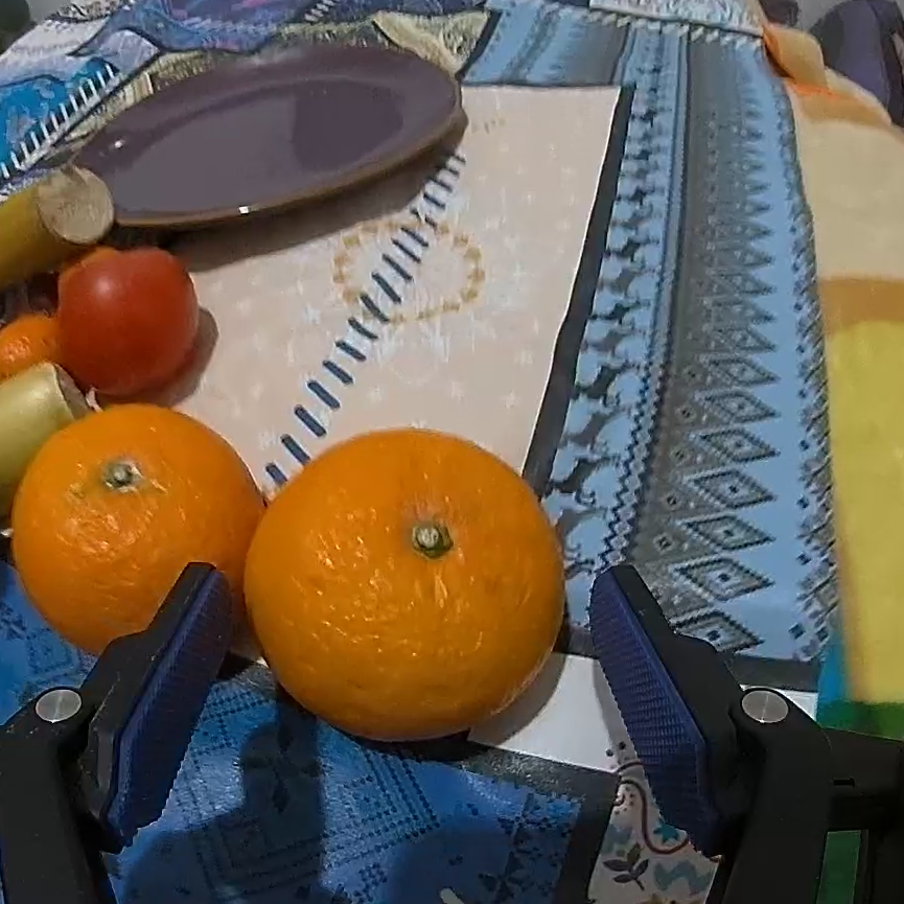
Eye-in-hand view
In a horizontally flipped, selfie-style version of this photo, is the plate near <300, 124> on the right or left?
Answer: Right
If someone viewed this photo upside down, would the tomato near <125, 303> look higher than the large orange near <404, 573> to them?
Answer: No
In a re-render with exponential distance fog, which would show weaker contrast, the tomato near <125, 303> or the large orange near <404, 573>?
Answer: The tomato
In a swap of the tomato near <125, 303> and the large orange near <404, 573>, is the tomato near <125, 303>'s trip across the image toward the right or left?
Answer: Right
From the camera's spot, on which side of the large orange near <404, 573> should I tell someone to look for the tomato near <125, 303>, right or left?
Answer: Left
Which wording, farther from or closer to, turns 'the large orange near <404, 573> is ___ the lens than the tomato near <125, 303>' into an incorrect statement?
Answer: Farther from
